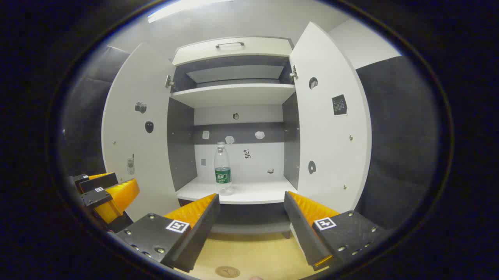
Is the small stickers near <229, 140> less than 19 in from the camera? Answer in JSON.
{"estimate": false}
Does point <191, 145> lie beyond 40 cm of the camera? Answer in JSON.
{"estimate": true}
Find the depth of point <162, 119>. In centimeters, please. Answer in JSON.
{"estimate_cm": 34.6}
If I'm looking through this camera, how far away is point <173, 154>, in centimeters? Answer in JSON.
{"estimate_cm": 43.2}
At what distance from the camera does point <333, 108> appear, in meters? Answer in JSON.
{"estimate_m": 0.202}
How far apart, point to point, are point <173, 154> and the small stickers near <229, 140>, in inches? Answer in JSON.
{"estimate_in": 12.0}
